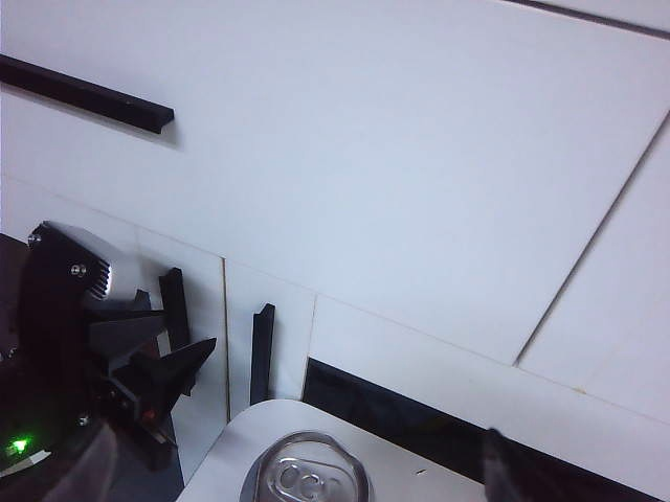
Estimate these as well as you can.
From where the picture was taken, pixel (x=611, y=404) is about 272 mm away.
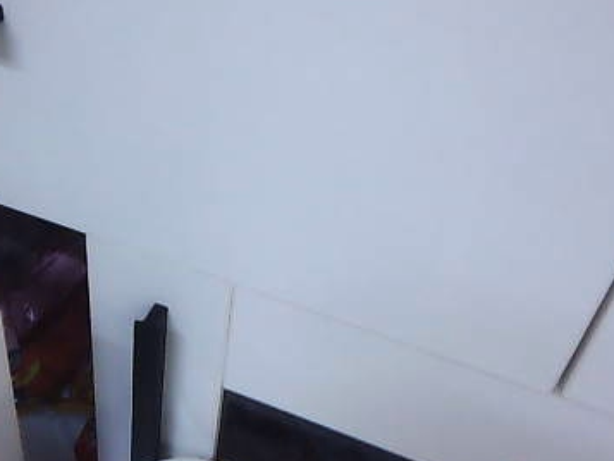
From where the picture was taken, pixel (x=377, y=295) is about 295 mm away.
